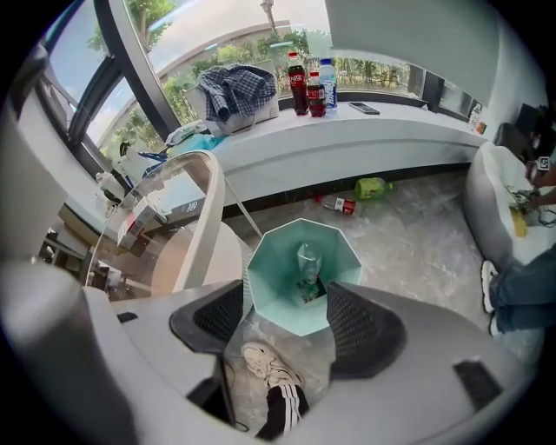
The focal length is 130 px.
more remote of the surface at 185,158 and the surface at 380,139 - the surface at 380,139
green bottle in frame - yes
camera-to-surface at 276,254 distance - 335mm
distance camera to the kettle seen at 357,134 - not in the image
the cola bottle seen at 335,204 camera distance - 599mm
